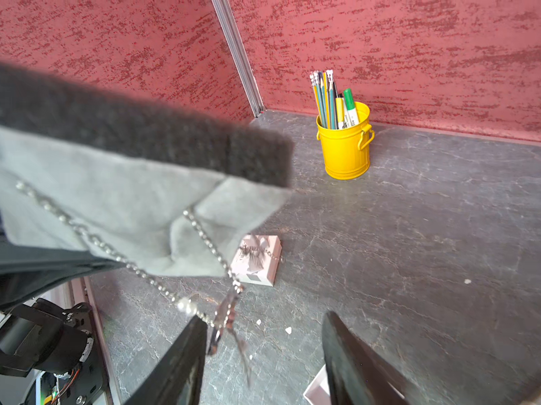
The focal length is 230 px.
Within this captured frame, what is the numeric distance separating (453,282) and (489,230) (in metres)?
0.10

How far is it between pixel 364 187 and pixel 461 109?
0.24 metres

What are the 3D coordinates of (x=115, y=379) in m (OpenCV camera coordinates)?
(-0.251, 0.268, 0.362)

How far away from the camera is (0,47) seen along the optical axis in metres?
0.41

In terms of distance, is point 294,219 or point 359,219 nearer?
point 359,219

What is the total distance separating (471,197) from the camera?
37.5 cm

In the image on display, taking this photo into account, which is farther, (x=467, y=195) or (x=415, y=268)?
(x=467, y=195)

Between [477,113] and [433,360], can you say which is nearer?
[433,360]

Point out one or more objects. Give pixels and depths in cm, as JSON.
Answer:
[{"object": "pale pink bow-printed lid", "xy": [258, 259], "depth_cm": 37.8}]

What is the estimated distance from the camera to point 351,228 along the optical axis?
40.6 centimetres

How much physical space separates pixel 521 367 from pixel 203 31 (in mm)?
887

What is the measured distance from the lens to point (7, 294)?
9.3cm

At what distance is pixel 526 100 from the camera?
1.285 ft

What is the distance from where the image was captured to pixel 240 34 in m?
0.71

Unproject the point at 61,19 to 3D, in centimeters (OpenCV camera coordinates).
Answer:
(-44.8, -36.6, 45.8)

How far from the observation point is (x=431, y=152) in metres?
0.46

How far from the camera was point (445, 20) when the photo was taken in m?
0.39

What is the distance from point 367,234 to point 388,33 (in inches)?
14.60
